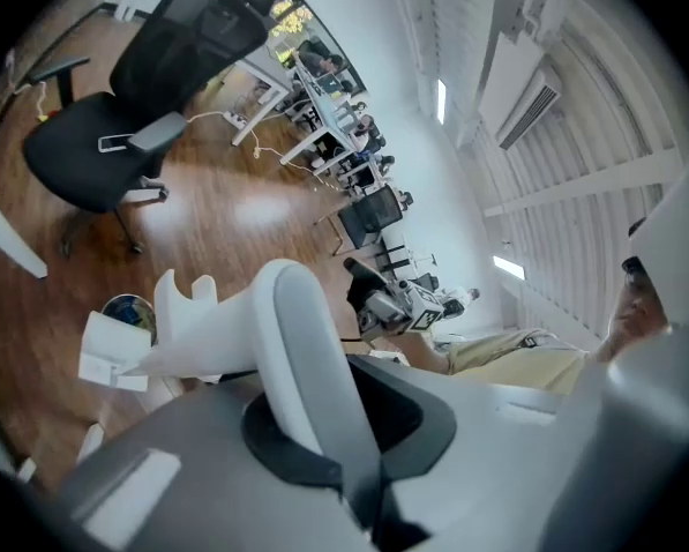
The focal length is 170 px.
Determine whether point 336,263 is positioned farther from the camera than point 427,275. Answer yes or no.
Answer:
No.
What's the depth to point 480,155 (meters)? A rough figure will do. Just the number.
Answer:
2.8
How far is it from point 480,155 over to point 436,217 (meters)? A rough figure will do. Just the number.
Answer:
1.8
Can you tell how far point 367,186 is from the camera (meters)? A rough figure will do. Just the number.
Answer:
3.2
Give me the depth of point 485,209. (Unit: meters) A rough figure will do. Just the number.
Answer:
3.3
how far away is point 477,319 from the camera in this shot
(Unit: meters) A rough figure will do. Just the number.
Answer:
3.6
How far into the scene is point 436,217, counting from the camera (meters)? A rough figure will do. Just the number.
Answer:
3.7
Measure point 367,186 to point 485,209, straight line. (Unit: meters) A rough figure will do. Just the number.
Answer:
2.8
